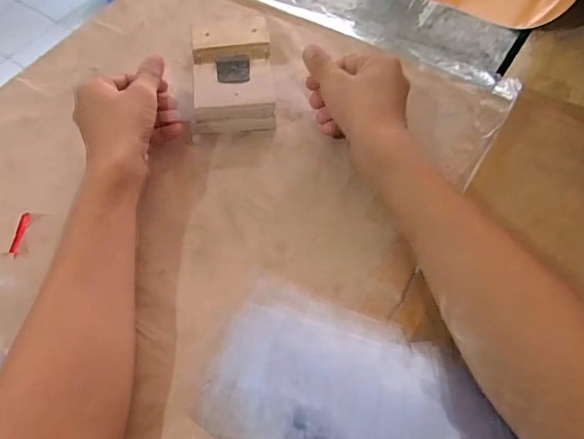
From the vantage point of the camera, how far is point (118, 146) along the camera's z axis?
1.041 ft

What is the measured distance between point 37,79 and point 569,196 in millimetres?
564

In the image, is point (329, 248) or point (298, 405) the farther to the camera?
point (329, 248)

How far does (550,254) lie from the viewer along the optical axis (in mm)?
361

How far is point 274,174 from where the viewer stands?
15.45 inches

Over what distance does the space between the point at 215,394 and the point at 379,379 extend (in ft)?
0.39

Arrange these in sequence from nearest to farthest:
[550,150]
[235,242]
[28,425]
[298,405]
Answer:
[28,425], [298,405], [235,242], [550,150]

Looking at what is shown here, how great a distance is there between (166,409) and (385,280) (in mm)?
198

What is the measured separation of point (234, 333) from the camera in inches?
11.99

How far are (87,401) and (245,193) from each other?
8.43 inches

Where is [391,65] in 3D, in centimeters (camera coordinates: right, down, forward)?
(8.3, -13.0, 36.9)

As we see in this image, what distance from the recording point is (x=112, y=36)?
0.49m

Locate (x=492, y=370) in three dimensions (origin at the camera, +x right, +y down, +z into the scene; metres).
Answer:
(0.128, 0.098, 0.270)

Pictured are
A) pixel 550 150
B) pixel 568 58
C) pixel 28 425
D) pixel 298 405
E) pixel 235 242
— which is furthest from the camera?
pixel 568 58

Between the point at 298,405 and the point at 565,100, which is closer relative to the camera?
the point at 298,405

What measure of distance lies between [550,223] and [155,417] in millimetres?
363

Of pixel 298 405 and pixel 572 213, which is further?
pixel 572 213

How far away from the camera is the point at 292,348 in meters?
0.30

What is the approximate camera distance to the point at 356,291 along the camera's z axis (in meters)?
0.33

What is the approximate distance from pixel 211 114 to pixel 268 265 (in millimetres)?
161

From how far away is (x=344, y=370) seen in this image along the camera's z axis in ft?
0.96

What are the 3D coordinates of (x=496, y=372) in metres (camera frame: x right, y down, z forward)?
(0.130, 0.099, 0.268)

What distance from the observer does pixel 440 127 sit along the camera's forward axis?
16.72 inches
